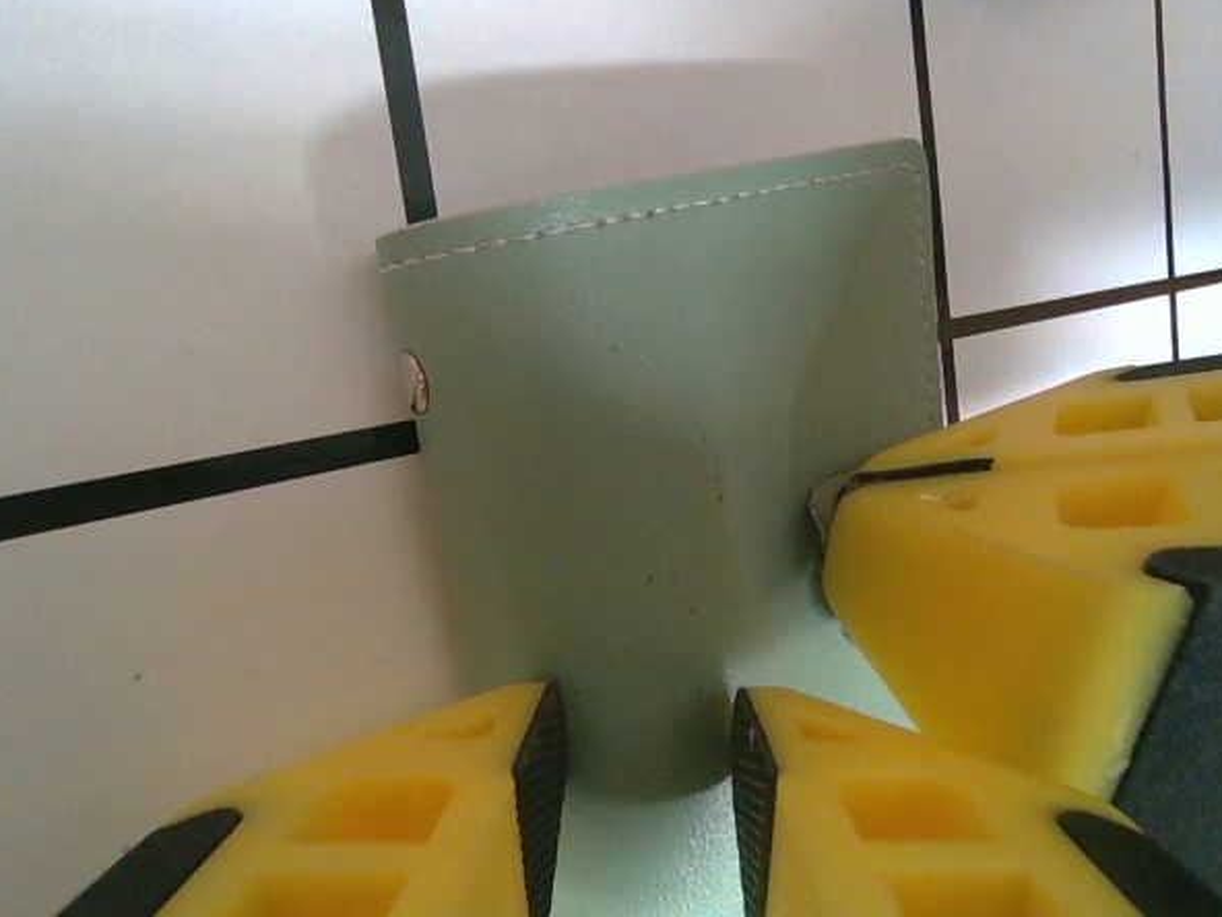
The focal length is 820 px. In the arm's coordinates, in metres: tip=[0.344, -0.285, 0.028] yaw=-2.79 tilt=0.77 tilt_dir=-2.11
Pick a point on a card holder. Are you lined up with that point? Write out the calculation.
Card holder: at (661, 463)
Spot straight below the gripper: (648, 723)
Gap right in the picture ≈ -0.003 m
Gap up in the picture ≈ 0.031 m
Picture right, in the arm's axes = (cos(yaw), sin(yaw)) = (cos(-2.79), sin(-2.79)) = (-0.939, -0.344)
Picture up, in the arm's axes = (-sin(yaw), cos(yaw)) = (0.344, -0.939)
Move = gap right × picture right + gap up × picture up = -0.003 × (-0.939, -0.344) + 0.031 × (0.344, -0.939) = (0.013, -0.028) m
Goal = tip + move = (0.344, -0.285) + (0.013, -0.028) = (0.357, -0.313) m
Length of the move = √(0.013² + (-0.028)²) = 0.031 m
Lined up (within 0.02 m)? 0.031 ≥ 0.02, so no
